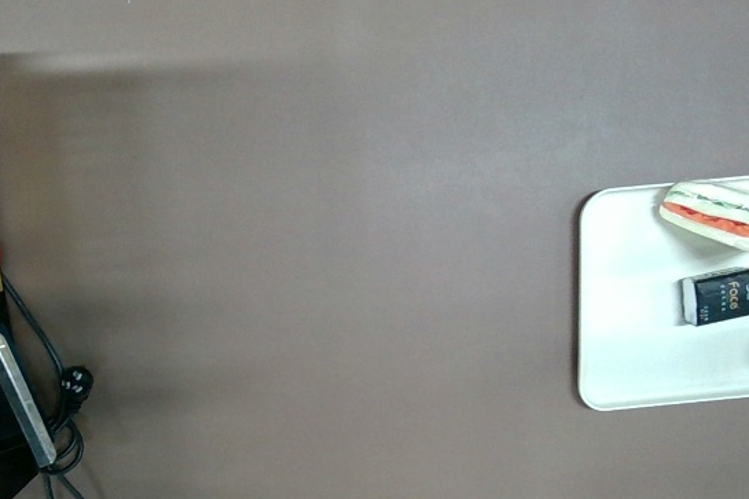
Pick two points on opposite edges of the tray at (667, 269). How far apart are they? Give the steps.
Physical size ≈ 25.5 cm
Edges: (667, 184), (667, 403)
Size in the image = 403 - 184 = 219 px
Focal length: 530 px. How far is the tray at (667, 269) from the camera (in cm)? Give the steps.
Distance from the camera = focal length * physical size / size in the image = 530 * 25.5 / 219 = 61.7 cm
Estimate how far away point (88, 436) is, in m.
0.637
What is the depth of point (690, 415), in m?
0.639
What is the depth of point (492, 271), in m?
0.601
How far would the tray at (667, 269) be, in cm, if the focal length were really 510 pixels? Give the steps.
Distance from the camera = focal length * physical size / size in the image = 510 * 25.5 / 219 = 59.4 cm
